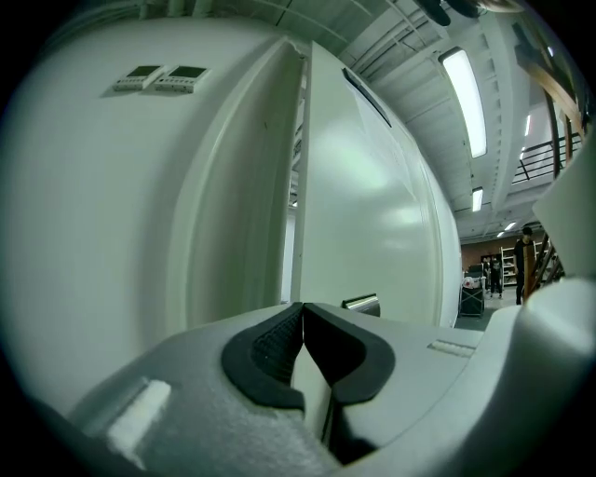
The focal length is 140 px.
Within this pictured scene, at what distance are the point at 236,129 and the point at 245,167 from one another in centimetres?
6.2

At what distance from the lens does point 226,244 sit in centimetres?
13.9

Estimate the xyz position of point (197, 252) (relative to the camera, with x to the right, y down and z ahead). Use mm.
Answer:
(-102, 17, 124)

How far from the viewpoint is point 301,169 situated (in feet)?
0.437

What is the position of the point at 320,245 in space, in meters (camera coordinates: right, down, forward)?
(0.021, 0.008, 0.129)

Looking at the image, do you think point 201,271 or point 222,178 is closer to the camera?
point 201,271

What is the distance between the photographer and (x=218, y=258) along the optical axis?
133 mm

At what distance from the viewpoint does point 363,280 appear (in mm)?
160

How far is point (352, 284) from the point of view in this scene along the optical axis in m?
0.152

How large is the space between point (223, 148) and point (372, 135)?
1.034ft

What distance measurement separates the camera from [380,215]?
21.3 cm

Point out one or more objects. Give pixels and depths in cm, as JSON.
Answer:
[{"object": "handle", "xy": [362, 305], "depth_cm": 15.2}]

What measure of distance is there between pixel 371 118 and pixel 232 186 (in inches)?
15.80

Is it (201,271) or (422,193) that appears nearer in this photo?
(201,271)

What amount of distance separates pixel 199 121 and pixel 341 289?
27.5 cm

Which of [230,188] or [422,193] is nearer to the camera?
[230,188]

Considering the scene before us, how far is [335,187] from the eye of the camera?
153mm

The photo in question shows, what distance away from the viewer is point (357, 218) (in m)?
0.170
